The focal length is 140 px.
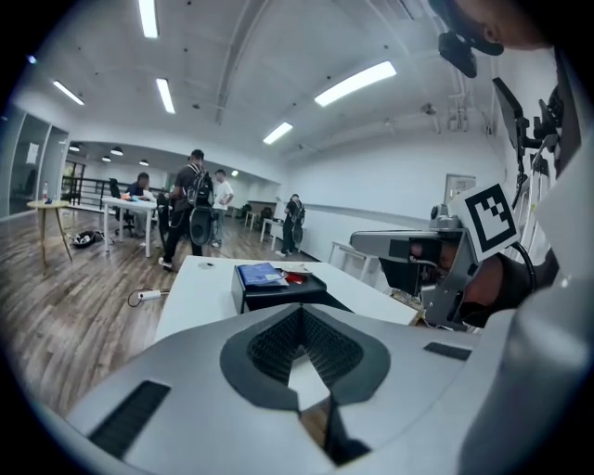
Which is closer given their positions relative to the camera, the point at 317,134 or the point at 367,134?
the point at 367,134

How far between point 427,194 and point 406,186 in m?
0.391

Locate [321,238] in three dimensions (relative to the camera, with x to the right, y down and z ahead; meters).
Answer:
(0.620, 0.082, 3.797)

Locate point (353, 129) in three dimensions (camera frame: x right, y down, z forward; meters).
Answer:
(1.234, -2.430, 2.634)

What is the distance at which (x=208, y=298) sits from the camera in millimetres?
344

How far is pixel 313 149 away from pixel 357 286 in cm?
408.2

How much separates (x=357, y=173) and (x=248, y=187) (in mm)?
3954

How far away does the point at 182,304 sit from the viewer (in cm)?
28.7

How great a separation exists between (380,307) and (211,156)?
16.393 ft

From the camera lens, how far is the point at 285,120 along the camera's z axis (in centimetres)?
289.2

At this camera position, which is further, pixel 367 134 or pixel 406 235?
pixel 367 134

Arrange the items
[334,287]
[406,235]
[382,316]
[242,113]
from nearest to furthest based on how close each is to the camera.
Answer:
[406,235] < [382,316] < [334,287] < [242,113]

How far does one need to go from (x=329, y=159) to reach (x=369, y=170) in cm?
149.1

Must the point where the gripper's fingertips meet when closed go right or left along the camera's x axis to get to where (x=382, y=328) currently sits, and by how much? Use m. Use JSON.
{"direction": "right", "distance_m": 0.037}

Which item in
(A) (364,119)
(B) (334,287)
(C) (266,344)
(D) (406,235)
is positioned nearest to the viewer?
(C) (266,344)

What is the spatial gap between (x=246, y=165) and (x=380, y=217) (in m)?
4.086

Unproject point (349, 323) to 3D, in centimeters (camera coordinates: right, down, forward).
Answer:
(2.9, 5.0, 7.0)

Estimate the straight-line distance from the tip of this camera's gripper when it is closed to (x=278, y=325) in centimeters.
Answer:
4.0

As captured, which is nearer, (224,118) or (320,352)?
(320,352)

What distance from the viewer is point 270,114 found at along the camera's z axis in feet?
9.016

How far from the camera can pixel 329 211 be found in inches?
143.41

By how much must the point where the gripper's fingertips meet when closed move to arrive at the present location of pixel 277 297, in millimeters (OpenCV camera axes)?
(-57, 91, 203)

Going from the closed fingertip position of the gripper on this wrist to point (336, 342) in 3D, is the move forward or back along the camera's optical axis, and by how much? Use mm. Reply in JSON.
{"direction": "back", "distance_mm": 45}

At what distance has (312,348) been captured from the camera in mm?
85

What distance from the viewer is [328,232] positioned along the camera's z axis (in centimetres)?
361.8

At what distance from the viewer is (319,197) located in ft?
13.127

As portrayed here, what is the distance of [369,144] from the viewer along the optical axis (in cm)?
261.6
